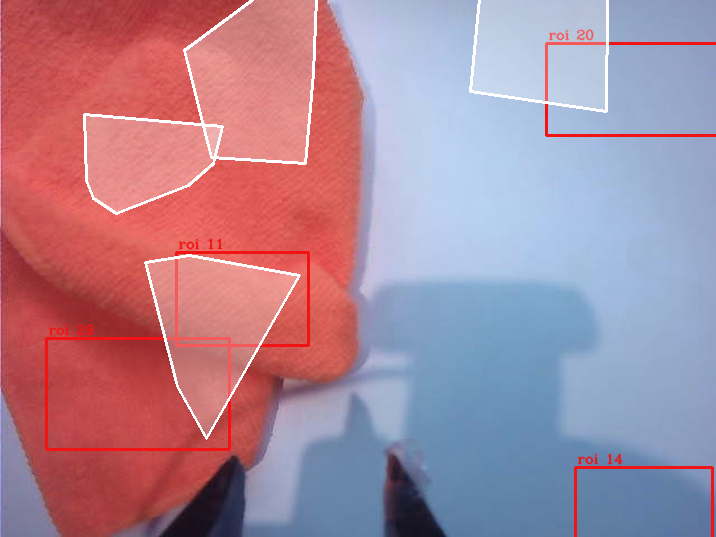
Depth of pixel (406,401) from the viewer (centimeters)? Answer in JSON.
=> {"result_cm": 18.5}
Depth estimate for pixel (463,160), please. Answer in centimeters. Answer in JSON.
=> {"result_cm": 19.9}
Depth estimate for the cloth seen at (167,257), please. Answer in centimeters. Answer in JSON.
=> {"result_cm": 15.5}
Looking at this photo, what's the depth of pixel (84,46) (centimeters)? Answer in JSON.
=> {"result_cm": 17.8}
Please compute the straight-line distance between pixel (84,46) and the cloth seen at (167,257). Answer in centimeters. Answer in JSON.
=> {"result_cm": 8.7}
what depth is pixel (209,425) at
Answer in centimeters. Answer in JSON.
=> {"result_cm": 17.4}
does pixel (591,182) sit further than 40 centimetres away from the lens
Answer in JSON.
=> {"result": false}
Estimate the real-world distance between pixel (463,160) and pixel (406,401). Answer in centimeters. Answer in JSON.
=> {"result_cm": 9.4}
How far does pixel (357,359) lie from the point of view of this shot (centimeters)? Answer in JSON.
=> {"result_cm": 18.6}
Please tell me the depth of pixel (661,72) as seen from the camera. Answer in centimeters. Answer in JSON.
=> {"result_cm": 20.3}
